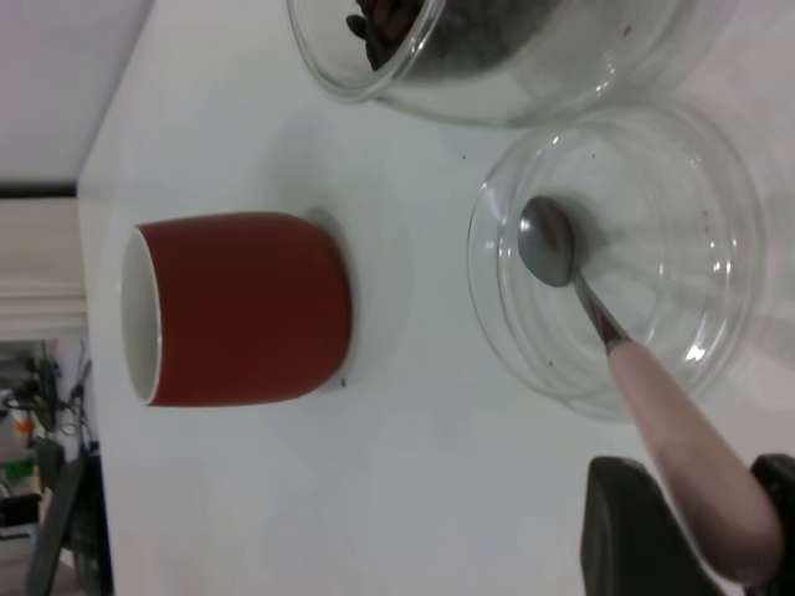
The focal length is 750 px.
Query: The red cup should sit in the middle of the final image. Adding canvas is not allowed, only trimming: which side, left or right? Return JSON.
Result: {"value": "right"}
Query: If this photo were placed immediately to the right of another photo, would the red cup be closer to the join than to this photo's outer edge? Return JSON.
Result: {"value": "yes"}
